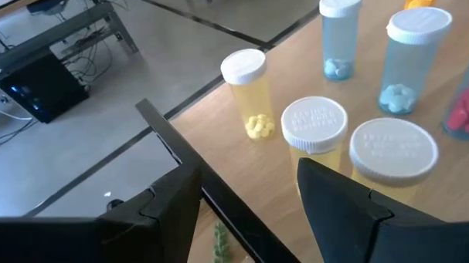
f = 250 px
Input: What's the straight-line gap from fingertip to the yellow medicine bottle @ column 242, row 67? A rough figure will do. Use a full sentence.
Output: Distance from the claw tips to the yellow medicine bottle @ column 242, row 67 is estimated at 64 millimetres.
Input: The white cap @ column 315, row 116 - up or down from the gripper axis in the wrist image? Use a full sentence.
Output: For the fingers to point right at the white cap @ column 315, row 116, the wrist-cam view says move up.
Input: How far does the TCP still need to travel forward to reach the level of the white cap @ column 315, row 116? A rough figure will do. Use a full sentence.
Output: Counting only the direction the gripper points, the white cap @ column 315, row 116 is ahead of the jaw tips by 7 millimetres.
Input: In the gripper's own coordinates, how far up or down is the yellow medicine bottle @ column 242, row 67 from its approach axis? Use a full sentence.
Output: The up/down move of the end effector in its own frame that lines it up with the yellow medicine bottle @ column 242, row 67 is 38 millimetres up.
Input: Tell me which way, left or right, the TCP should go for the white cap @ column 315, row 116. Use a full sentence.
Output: From the hand's current position, the white cap @ column 315, row 116 is to the right.
